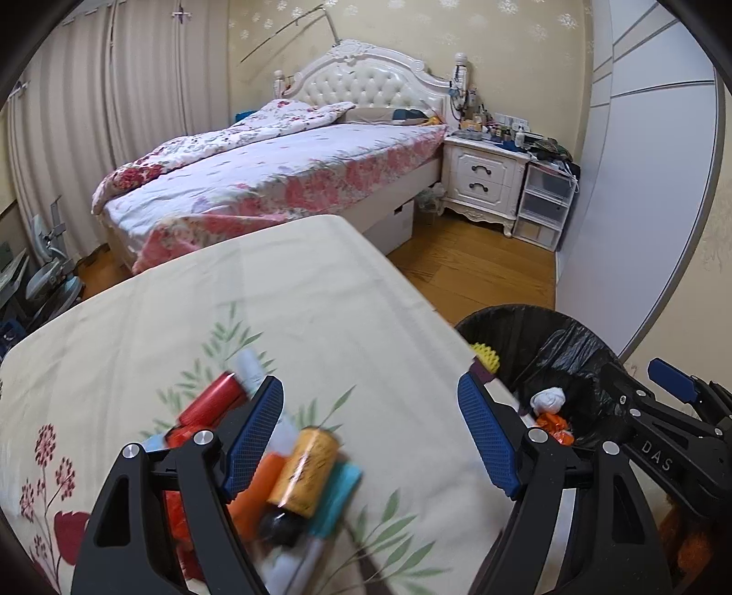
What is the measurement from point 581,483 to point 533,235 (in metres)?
1.890

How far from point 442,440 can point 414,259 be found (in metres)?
1.329

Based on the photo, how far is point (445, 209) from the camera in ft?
6.008

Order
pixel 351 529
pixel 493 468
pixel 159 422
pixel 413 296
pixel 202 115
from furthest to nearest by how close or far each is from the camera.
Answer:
pixel 202 115 → pixel 413 296 → pixel 159 422 → pixel 351 529 → pixel 493 468

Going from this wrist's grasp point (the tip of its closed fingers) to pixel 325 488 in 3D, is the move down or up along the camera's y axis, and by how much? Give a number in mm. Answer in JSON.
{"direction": "down", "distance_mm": 65}

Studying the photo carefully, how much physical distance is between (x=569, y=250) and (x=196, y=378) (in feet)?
5.414

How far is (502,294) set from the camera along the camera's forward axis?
123.7 centimetres

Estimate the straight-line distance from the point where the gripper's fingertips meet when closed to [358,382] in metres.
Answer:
0.063

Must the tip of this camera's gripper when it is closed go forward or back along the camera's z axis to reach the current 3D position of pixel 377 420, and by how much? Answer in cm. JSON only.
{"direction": "forward", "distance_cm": 3.9}

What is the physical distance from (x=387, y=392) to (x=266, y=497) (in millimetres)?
104

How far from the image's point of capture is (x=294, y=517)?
0.342ft

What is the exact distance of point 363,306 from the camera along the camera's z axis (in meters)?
0.247

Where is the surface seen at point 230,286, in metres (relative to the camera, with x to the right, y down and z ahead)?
(-0.150, -0.022, 0.274)

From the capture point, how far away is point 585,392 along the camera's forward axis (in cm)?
28.1

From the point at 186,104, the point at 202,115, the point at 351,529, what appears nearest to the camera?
the point at 351,529

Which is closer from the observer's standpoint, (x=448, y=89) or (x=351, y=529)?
(x=351, y=529)

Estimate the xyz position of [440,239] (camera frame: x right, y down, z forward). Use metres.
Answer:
(0.413, -0.403, 1.590)

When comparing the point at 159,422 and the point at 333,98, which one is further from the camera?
the point at 333,98

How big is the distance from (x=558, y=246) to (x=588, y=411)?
1.672 metres

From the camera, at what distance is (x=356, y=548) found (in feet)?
0.358

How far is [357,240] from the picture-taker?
33.3 centimetres

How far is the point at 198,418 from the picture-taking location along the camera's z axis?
0.145m

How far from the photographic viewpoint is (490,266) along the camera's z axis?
140.0 centimetres

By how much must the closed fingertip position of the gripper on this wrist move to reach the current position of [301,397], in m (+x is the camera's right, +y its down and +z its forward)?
(-0.047, 0.027, 0.051)

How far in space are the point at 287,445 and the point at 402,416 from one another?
0.075 metres

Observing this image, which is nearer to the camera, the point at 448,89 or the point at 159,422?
the point at 159,422

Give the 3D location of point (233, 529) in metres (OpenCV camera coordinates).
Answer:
(-0.031, 0.050, 0.043)
